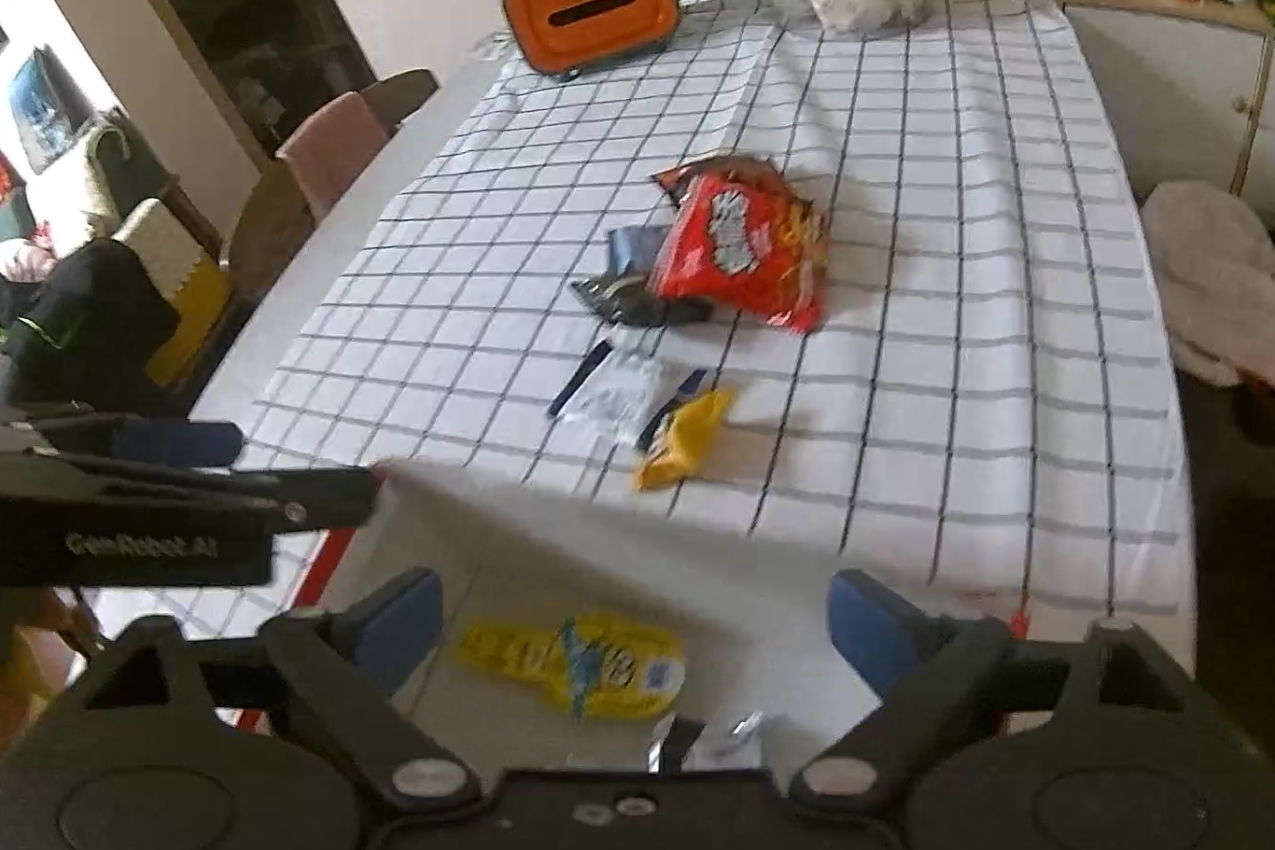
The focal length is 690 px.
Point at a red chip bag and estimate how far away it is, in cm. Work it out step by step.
Pixel: (743, 242)
Endpoints: (676, 220), (824, 257)
Size in the image = √((824 - 676)² + (257 - 220)²) = 153 px
Physical size ≈ 9.8 cm
Depth = focal length × physical size / size in the image = 690 × 9.8 / 153 = 44.2 cm
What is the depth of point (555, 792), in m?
0.056
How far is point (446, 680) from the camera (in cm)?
33.7
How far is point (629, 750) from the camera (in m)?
0.291
